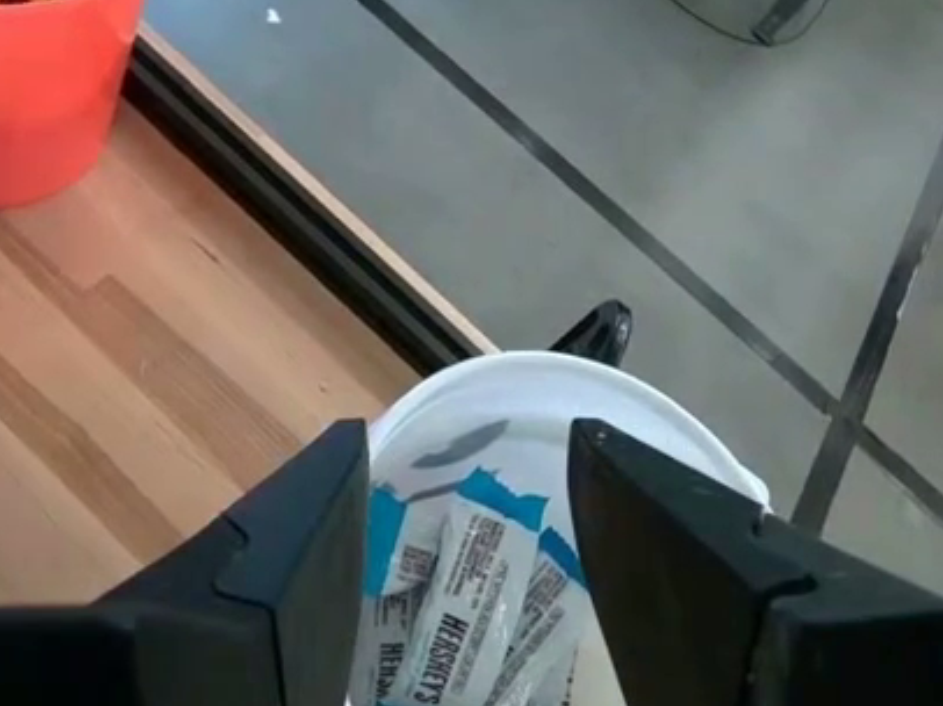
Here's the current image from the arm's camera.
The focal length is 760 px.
> Suppose a fan blew on the white bucket at x=672, y=426 from the side that faces the centre of the picture. Which way would it get pushed, right or left?
right
> If this photo were flipped top to bottom, which half would the part of the white bucket at x=672, y=426 appear in, right or left?
right
